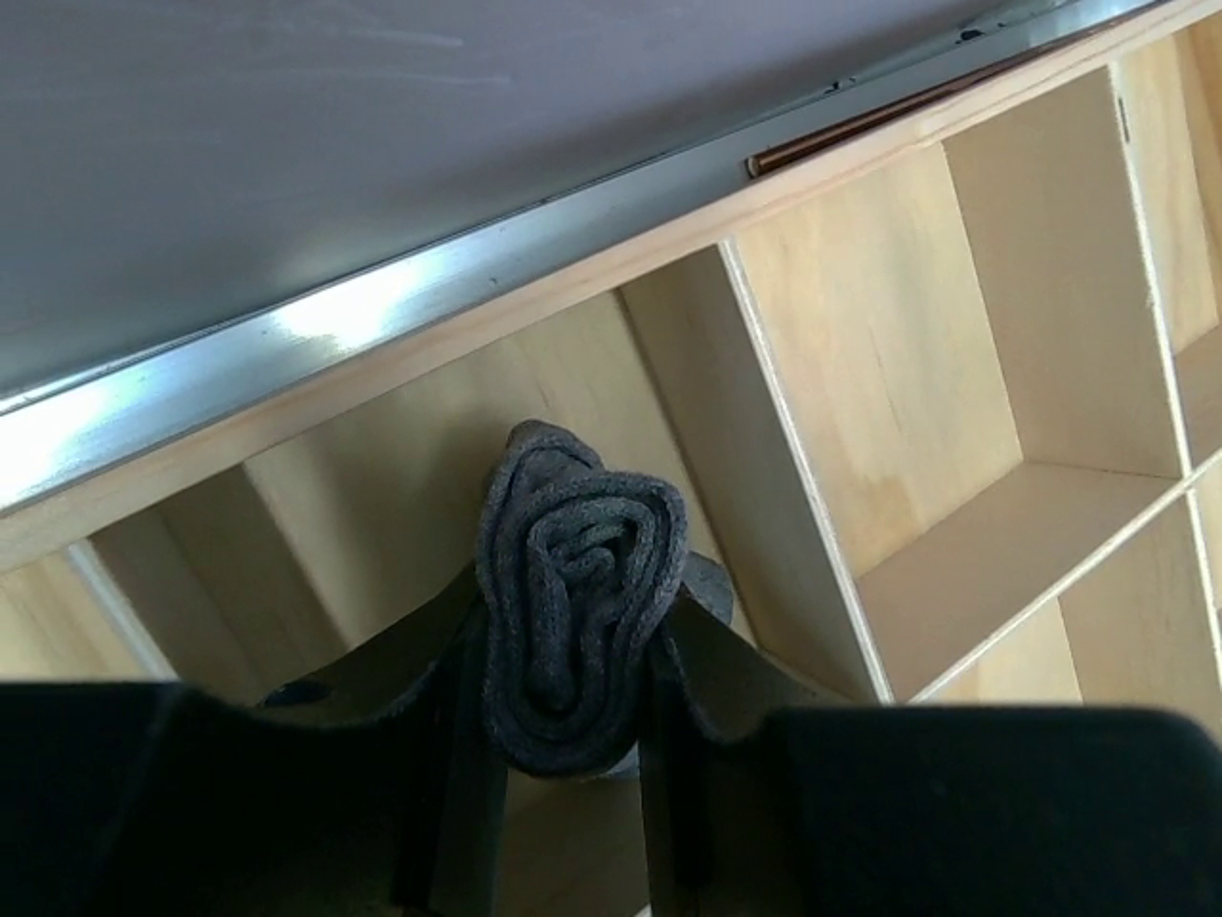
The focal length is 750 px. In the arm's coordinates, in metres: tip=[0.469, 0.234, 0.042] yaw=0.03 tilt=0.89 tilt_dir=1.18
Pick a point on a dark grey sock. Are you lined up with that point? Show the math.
Dark grey sock: pixel (583, 562)
Spot straight below the gripper: (544, 536)
Gap right in the picture ≈ -0.017 m, ignoring height (the point only appears right of the landing spot because of the viewpoint)
Gap up in the picture ≈ 0.008 m, ignoring height (the point only appears below the landing spot because of the viewpoint)
Picture right, in the arm's axes = (cos(yaw), sin(yaw)) = (cos(0.03), sin(0.03)) = (1.000, 0.030)
Picture up, in the arm's axes = (-sin(yaw), cos(yaw)) = (-0.030, 1.000)
Move = gap right × picture right + gap up × picture up = -0.017 × (1.000, 0.030) + 0.008 × (-0.030, 1.000) = (-0.017, 0.007) m
Target = tip + move = (0.469, 0.234) + (-0.017, 0.007) = (0.452, 0.241) m
Distance to move = √((-0.017)² + 0.007²) = 0.018 m
Lined up (within 0.02 m)? 0.018 < 0.02, so yes
